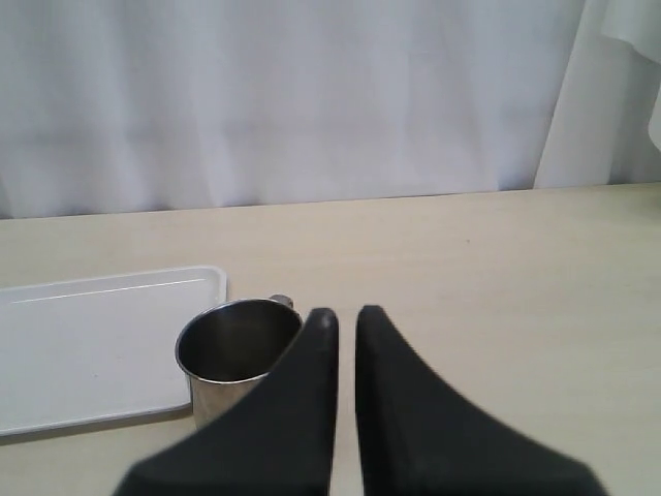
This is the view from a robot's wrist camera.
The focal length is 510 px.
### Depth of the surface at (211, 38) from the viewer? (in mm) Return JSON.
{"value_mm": 625}

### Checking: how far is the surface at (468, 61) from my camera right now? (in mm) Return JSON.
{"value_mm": 656}

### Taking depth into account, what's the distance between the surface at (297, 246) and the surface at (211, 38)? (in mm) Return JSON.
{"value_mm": 274}

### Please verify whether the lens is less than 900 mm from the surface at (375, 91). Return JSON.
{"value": true}

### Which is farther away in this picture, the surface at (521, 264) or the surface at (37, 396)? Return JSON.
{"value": "surface at (521, 264)"}

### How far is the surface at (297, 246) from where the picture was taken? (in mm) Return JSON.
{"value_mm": 624}

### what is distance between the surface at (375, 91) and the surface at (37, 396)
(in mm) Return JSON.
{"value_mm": 500}

